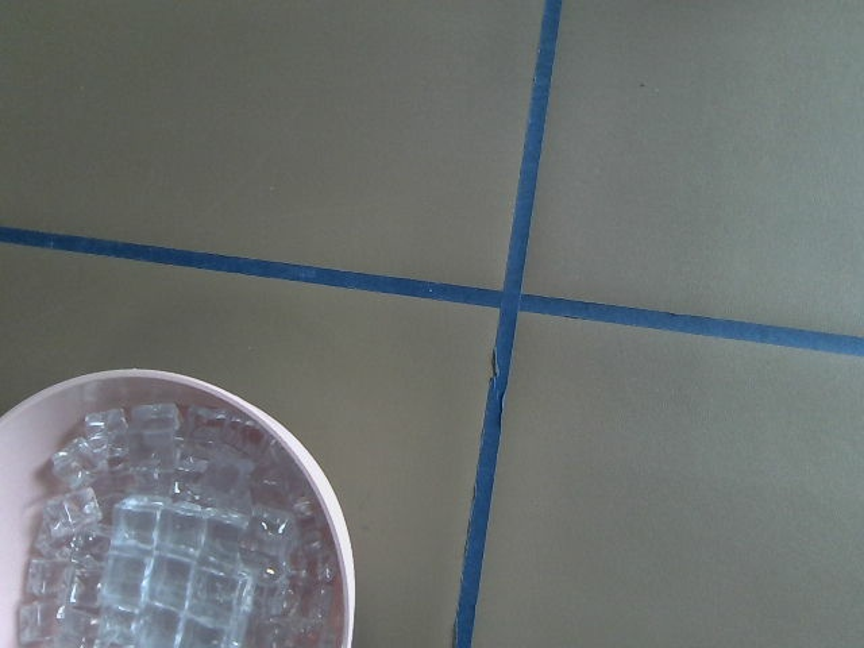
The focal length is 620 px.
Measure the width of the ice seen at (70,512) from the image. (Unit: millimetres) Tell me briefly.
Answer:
I'd put it at 19 millimeters.
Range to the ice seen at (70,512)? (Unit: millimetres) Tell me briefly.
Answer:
323 millimeters.
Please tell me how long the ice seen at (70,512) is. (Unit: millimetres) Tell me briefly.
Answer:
close to 28 millimeters
